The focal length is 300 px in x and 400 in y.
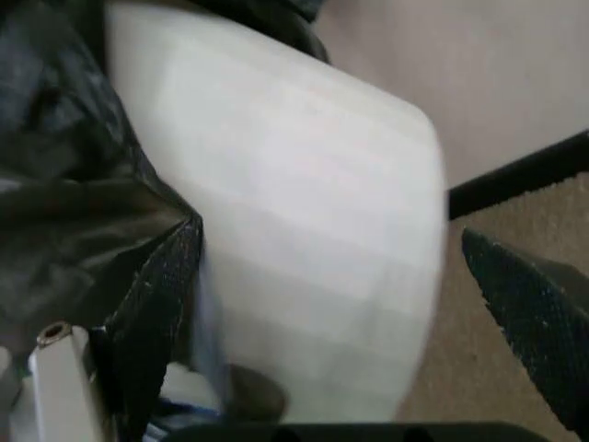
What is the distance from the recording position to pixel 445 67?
40.4cm

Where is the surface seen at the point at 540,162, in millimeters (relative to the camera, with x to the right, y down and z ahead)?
(374, -69, 442)

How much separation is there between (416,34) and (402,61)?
0.104ft

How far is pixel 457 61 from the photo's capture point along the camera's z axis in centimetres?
39.6

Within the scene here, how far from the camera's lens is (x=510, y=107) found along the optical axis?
16.19 inches

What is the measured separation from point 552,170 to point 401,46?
0.891 ft

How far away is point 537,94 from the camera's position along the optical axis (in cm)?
39.2

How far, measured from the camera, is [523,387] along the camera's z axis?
371mm

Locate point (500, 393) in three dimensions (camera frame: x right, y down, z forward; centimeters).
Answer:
(27.4, 16.7, 38.7)

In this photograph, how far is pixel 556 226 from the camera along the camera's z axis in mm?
424

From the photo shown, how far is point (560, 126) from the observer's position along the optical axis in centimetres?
40.8

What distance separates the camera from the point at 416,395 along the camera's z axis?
466mm

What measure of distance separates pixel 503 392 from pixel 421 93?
1.065ft

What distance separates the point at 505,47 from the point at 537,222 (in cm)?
20.7
